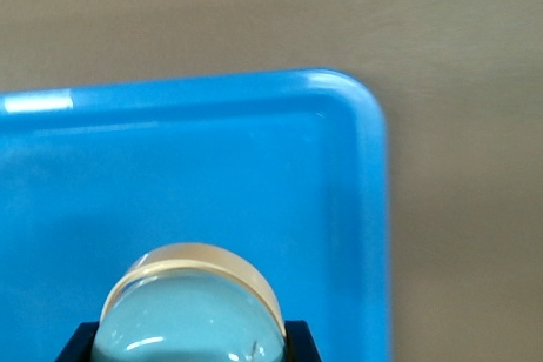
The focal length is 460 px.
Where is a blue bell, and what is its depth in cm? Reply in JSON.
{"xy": [189, 355], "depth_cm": 11.9}
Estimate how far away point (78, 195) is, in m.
0.288
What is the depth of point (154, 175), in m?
0.282
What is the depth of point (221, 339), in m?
0.121
